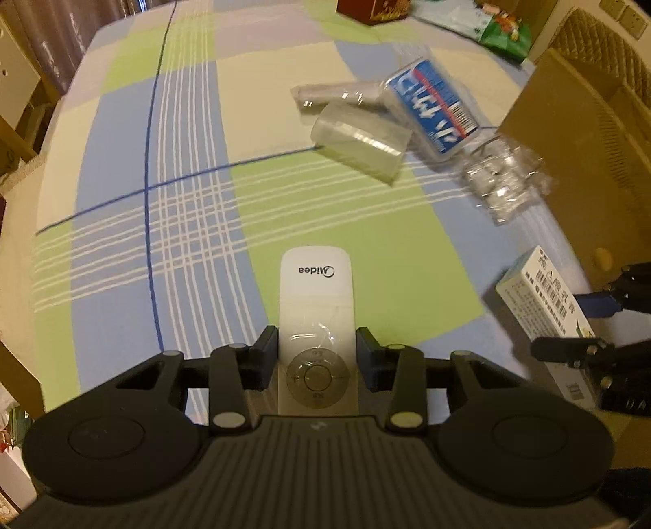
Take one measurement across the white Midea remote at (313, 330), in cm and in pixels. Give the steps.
True size ≈ 3.6 cm
Edge pixels: (279, 330), (355, 330)
Size in the image = 355 − 279 = 76 px
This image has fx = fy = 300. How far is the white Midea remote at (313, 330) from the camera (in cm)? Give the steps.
Depth = focal length × true size ÷ size in the image = 300 × 3.6 ÷ 76 = 14.2 cm
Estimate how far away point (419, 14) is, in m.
0.37
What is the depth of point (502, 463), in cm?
4.1
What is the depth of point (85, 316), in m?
0.17
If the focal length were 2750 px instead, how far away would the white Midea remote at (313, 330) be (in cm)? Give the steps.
Depth = focal length × true size ÷ size in the image = 2750 × 3.6 ÷ 76 = 130.3 cm
